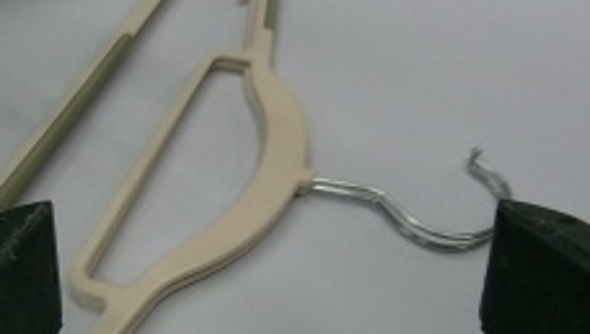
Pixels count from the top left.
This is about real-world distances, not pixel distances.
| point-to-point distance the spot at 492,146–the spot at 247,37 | 143 millimetres. |
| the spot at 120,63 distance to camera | 305 millimetres. |
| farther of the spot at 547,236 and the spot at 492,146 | The spot at 492,146. |
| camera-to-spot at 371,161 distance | 254 millimetres. |
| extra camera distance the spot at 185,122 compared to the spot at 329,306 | 69 millimetres. |
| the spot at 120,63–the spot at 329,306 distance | 185 millimetres. |
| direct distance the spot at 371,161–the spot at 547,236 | 164 millimetres. |
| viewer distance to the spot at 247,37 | 319 millimetres. |
